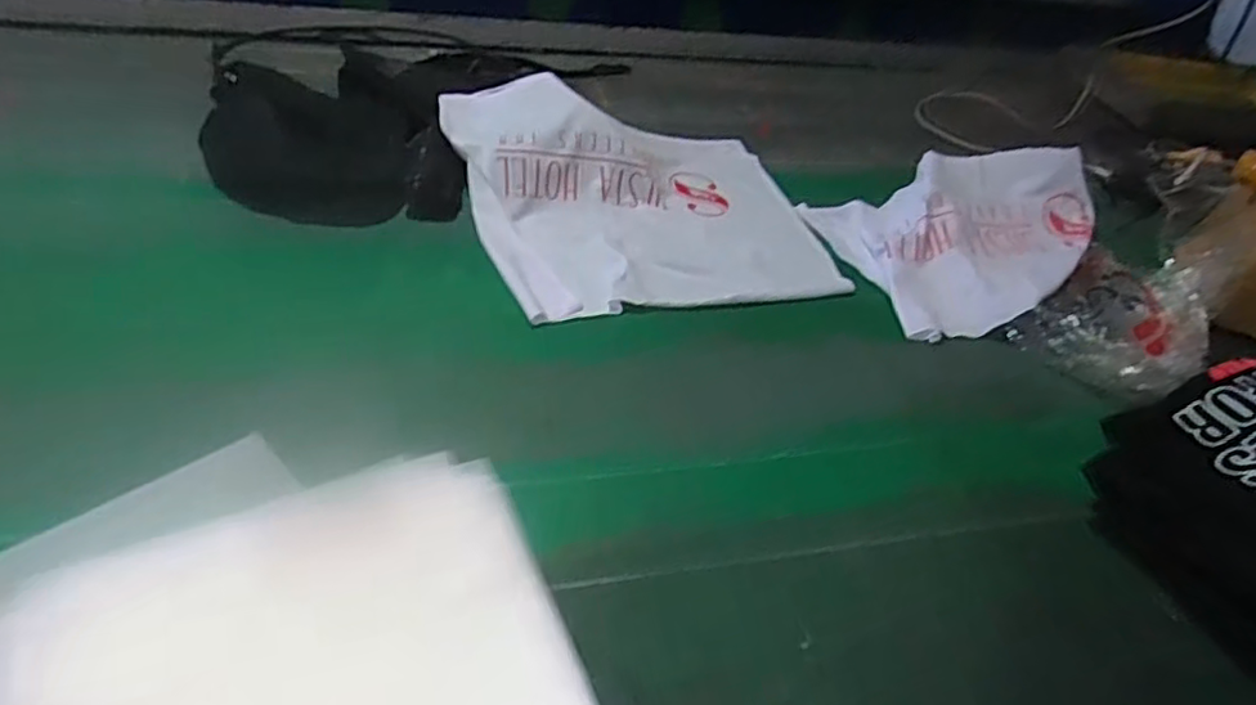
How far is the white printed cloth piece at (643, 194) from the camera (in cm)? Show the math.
Edge pixels: (441, 98), (853, 289)
Actual span ≈ 47.2 cm
Span in the image = √((853 - 441)² + (289 - 98)²) = 454 px
Focal length ≈ 800 px
Distance from the camera = focal length · actual span / span in the image = 800 · 47.2 / 454 = 83.2 cm
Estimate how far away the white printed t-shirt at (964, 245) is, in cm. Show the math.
Edge pixels: (799, 215), (1096, 215)
Actual span ≈ 31.4 cm
Span in the image = 1096 - 799 = 297 px
Distance from the camera = focal length · actual span / span in the image = 800 · 31.4 / 297 = 84.6 cm
